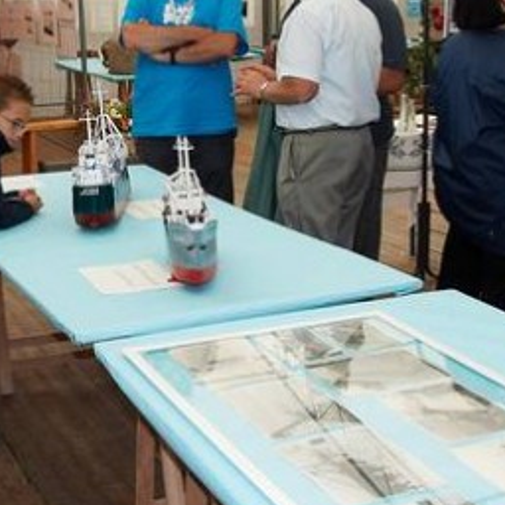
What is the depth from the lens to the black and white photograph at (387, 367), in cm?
176.3
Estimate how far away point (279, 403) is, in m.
1.609
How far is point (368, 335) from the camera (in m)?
1.954
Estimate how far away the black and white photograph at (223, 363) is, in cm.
182.0
